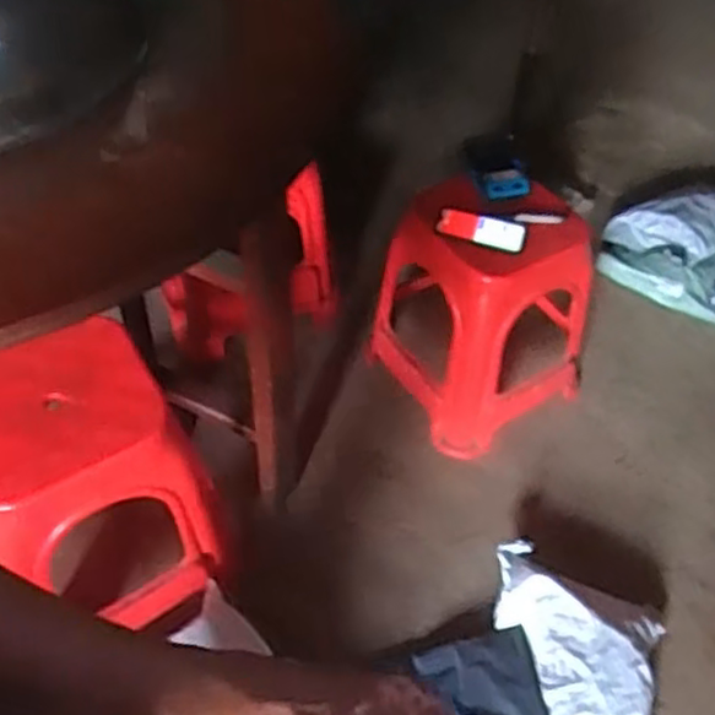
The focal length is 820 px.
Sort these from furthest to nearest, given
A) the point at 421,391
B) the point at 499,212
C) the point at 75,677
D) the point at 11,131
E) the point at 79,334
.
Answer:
1. the point at 421,391
2. the point at 499,212
3. the point at 79,334
4. the point at 11,131
5. the point at 75,677

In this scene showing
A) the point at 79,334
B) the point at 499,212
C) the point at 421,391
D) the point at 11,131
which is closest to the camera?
the point at 11,131

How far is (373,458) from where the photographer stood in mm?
1740

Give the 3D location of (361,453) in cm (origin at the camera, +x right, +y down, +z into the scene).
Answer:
(1.0, 18.9, 174.8)

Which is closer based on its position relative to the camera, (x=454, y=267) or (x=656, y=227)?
(x=454, y=267)

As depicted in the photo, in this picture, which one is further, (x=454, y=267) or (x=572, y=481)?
(x=572, y=481)

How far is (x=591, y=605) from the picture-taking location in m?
1.46

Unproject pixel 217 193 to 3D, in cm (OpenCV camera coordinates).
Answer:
(-19.8, -23.6, 115.7)

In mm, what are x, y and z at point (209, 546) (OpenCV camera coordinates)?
(-233, 290, 1375)

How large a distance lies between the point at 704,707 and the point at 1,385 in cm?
123.0

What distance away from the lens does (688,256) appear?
207.2 centimetres

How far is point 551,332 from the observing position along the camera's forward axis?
1895mm

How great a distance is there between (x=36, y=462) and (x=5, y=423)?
0.306ft

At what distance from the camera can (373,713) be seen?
1.248 ft

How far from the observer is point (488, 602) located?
59.12 inches

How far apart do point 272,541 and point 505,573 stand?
44.8 cm

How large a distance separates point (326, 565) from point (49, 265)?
0.86 meters

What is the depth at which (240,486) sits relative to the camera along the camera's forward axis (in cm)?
170.8

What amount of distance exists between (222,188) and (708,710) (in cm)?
114.2

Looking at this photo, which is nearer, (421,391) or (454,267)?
(454,267)

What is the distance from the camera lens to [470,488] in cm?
167.8

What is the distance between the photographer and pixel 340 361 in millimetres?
1838

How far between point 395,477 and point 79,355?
696 mm
